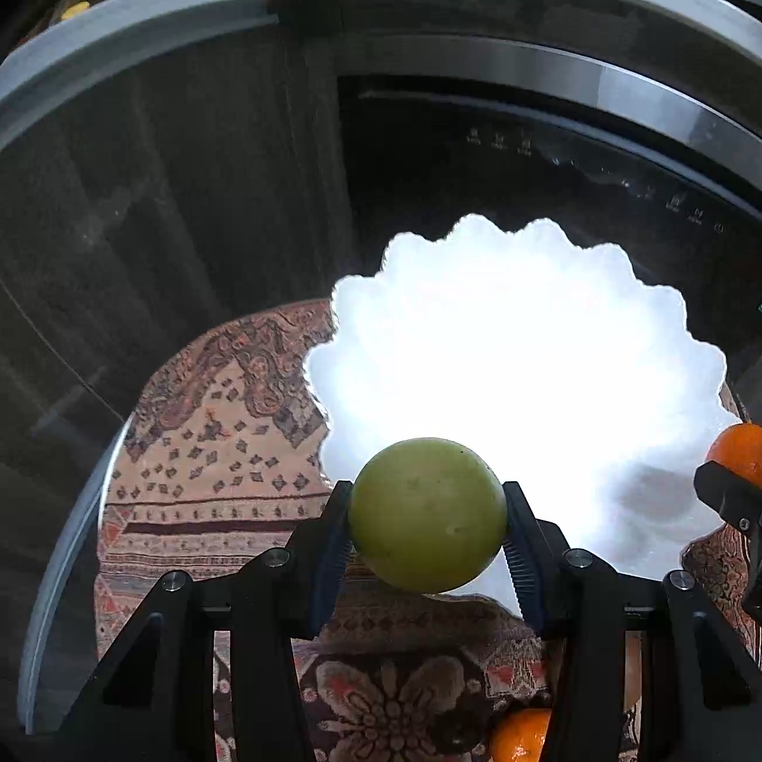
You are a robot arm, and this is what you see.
Prompt: Which vertical direction in the frame gets the green fruit at (425, 503) over to the white scalloped bowl at (526, 347)?
Response: Up

Prompt: Which is it in the photo: is the patterned cloth at (217, 466) to the left or to the right of the green fruit at (425, 503)?
Response: Left

Prompt: The patterned cloth at (217, 466) is fixed. To meet it, should the green fruit at (425, 503) go farther from the camera or closer to the camera? Reply with one of those two words.
Response: Farther

Prompt: Should the white scalloped bowl at (526, 347) go left or right if it is to be horizontally centred in this photo?
Response: Left

Prompt: Is the white scalloped bowl at (526, 347) closer to the camera or farther from it than the green fruit at (425, 503)?
Response: Farther

Prompt: Vertically in the image, from the patterned cloth at (217, 466) to the white scalloped bowl at (526, 347): up or down?
Response: Up

Prompt: Given a maximum jaw aperture of 8 cm, is the green fruit at (425, 503) too wide to be grasped between the jaws? Reply YES or NO.
Response: NO

